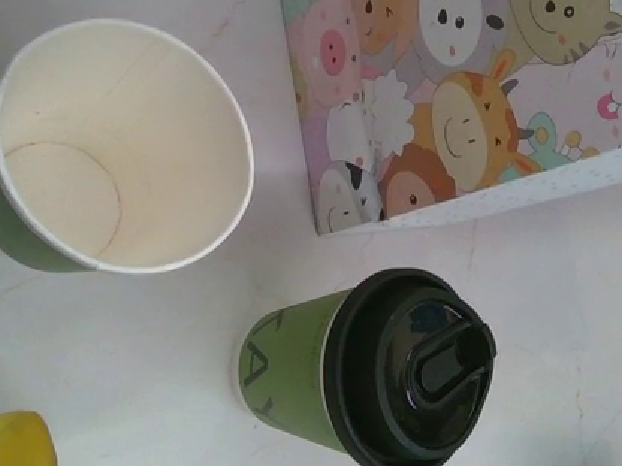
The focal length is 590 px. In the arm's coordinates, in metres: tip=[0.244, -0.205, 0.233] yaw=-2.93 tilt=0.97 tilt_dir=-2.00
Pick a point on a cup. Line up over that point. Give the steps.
Cup: pixel (376, 371)
Going straight down, the gripper lands at: (16, 410)
Gap right in the image ≈ 0.098 m
Gap up in the image ≈ 0.015 m
Image right, in the arm's axes = (cos(yaw), sin(yaw)) = (cos(-2.93), sin(-2.93)) = (-0.978, -0.210)
Image up, in the arm's axes = (-sin(yaw), cos(yaw)) = (0.210, -0.978)
Move = gap right * image right + gap up * image up = 0.098 * (-0.978, -0.210) + 0.015 * (0.210, -0.978) = (-0.093, -0.035) m
New position = tip + move = (0.244, -0.205) + (-0.093, -0.035) = (0.151, -0.240) m
Distance to move = sqrt((-0.093)^2 + (-0.035)^2) = 0.099 m
Already lined up (within 0.02 m)? 0.099 >= 0.02, so no
